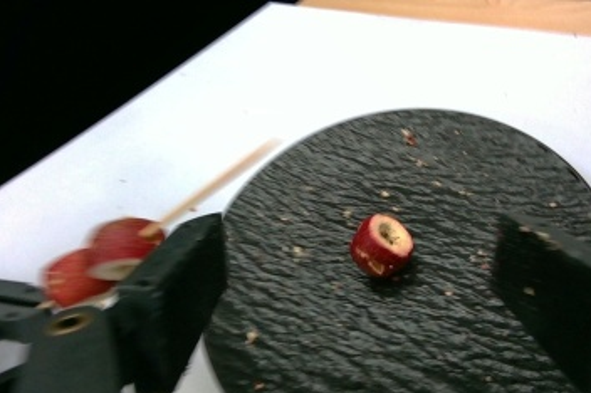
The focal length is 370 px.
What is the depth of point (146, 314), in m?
0.06
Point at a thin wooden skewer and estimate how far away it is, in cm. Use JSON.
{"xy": [242, 165], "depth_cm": 30.3}
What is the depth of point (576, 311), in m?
0.07
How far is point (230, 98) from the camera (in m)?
0.38
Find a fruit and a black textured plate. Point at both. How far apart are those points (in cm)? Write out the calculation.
Fruit: at (383, 242), depth ≈ 17.9 cm
Black textured plate: at (323, 335), depth ≈ 17.9 cm
Gap across the image ≈ 5.4 cm
Depth gap = 17.9 − 17.9 = 0.0 cm
Distance = √(gap across the image² + depth gap²) = √(5.4² + 0.0²) = 5.4 cm
